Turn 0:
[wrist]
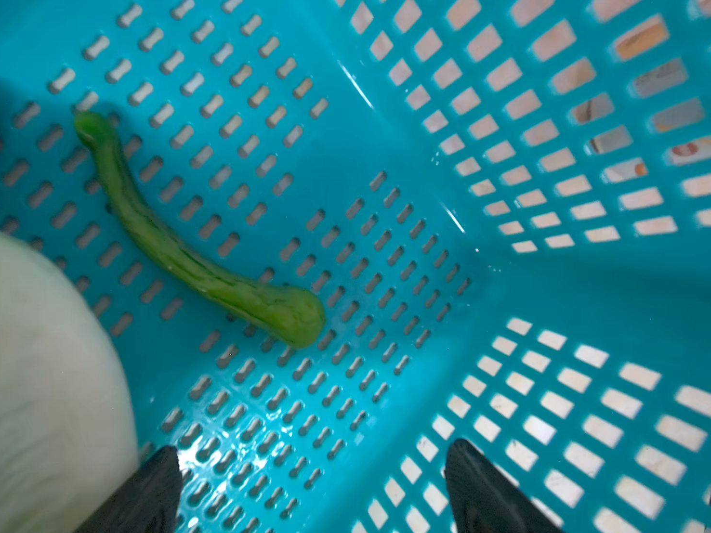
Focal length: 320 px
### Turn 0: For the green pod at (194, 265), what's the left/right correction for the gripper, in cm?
Left by 3.8 centimetres.

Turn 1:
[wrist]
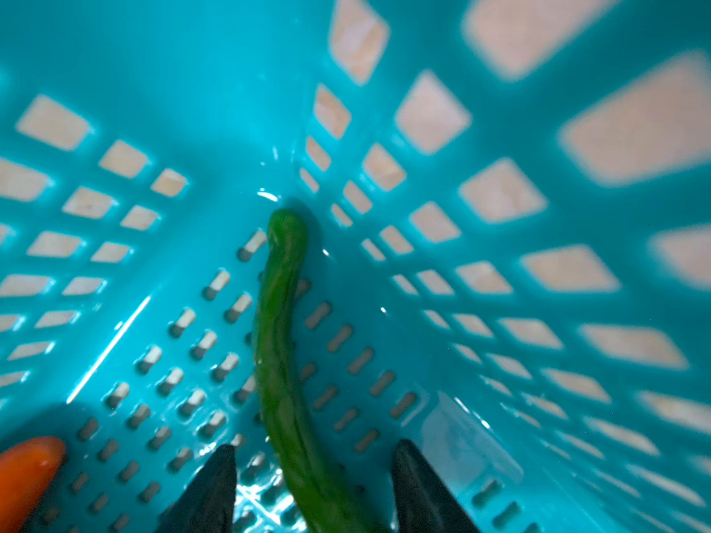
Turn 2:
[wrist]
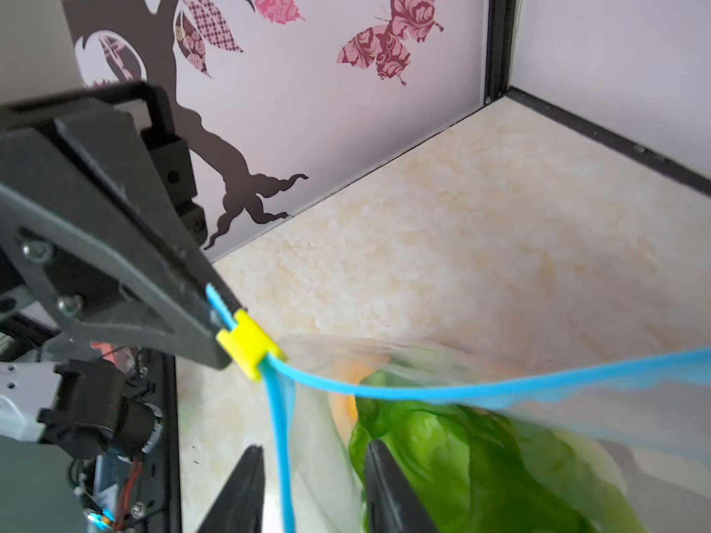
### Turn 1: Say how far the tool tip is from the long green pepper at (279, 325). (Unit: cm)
Approximately 4.0 centimetres.

